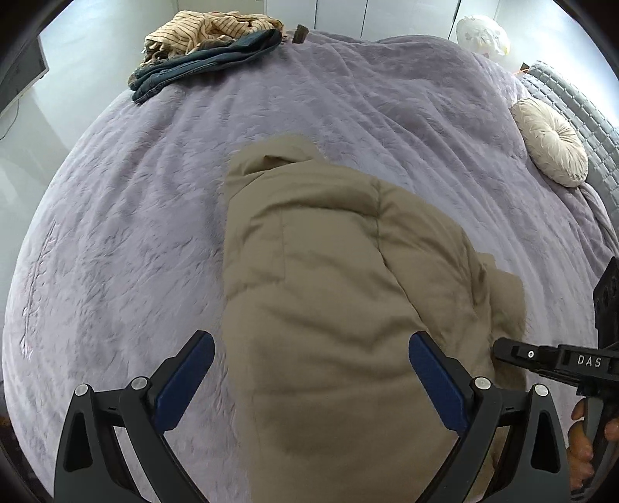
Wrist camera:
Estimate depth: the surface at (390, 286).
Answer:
5.9 in
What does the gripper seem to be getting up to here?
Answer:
It seems to be handling or folding a khaki-brown garment laid out on a bed.
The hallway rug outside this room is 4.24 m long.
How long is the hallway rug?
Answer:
4.24 m
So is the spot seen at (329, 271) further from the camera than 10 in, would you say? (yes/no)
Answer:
no
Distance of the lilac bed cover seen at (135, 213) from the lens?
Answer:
11.0 in
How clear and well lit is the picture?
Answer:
The scene is brightly and evenly lit and fairly clear, with dark, curved corners from the wide lens.
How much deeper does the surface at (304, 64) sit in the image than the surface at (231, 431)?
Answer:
11.3 in
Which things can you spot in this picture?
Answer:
Bed, brown garment, folded cloths, round cushion, grippers, hand
